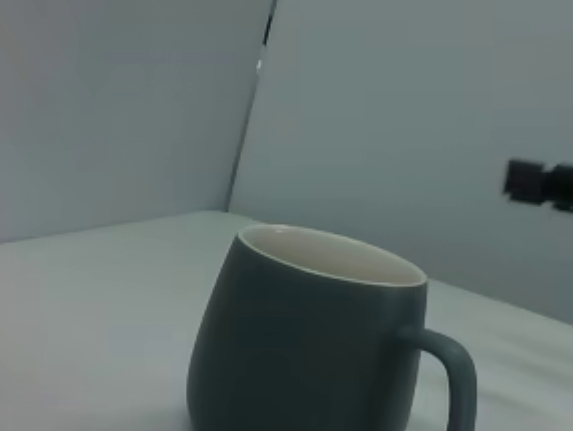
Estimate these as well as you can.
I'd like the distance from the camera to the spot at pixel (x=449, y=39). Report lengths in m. Around 0.953 m.
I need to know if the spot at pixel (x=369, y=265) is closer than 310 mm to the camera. nope
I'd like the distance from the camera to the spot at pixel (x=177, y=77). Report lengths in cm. About 85.0 cm.
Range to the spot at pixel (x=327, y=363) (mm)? It's 476 mm away.
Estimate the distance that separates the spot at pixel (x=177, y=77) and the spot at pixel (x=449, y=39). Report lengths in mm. Around 231 mm, point to point.
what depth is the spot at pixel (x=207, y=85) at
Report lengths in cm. Around 89.2 cm.
